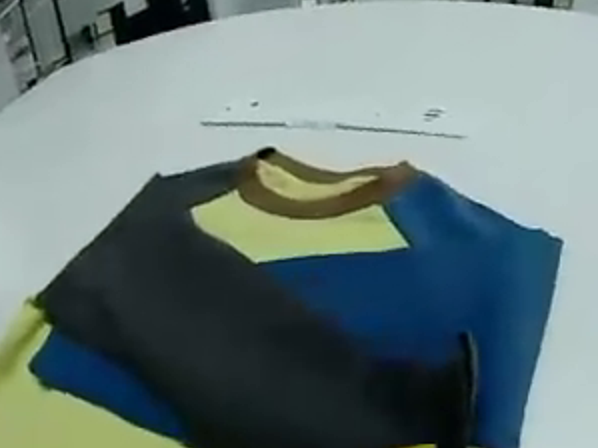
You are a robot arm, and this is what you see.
In the depth comparison of the garment at (319,321) and the surface at (395,383), the closer one is the surface at (395,383).
The distance between the lens and the surface at (255,445) is 0.161m.
Measured from the camera, the surface at (409,267) is 0.214m away.
From the garment at (319,321) to the surface at (139,63) it is 0.936m.
